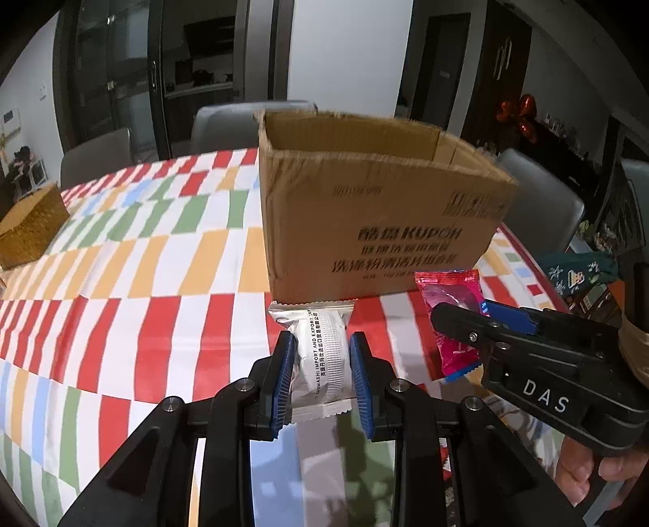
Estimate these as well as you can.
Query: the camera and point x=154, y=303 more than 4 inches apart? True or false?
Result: true
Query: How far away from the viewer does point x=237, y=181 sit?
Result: Depth: 40.9 centimeters.
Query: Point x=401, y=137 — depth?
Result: Roughly 26.2 centimeters from the viewpoint.
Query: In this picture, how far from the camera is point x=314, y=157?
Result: I'd say 13.0 centimeters.
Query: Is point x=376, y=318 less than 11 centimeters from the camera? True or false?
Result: false
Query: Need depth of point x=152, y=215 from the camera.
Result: That's 32.8 centimeters.
